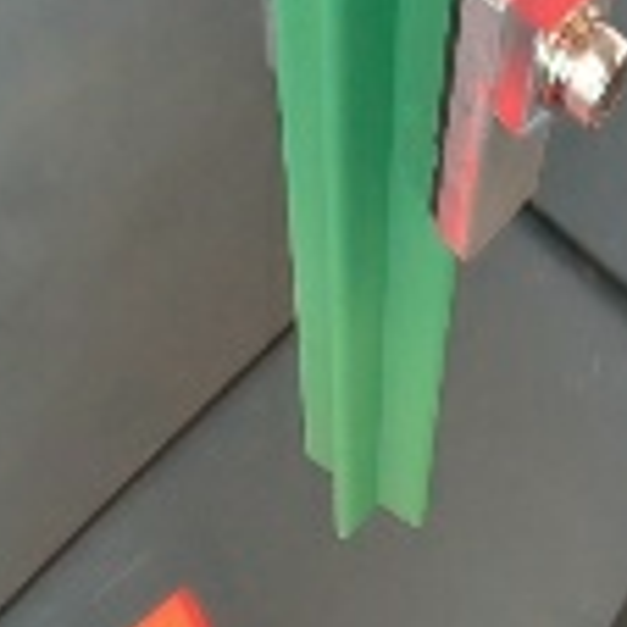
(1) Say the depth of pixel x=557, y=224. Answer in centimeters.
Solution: Somewhere near 52.0cm.
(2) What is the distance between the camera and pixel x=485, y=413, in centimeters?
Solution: Maybe 46.2cm.
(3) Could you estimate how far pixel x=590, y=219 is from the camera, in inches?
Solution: I'd estimate 19.6in.
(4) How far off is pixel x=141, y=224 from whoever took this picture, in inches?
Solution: Approximately 17.5in.
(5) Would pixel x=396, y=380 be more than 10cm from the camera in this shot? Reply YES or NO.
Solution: YES
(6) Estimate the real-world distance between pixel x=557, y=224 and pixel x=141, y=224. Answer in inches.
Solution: Close to 9.7in.
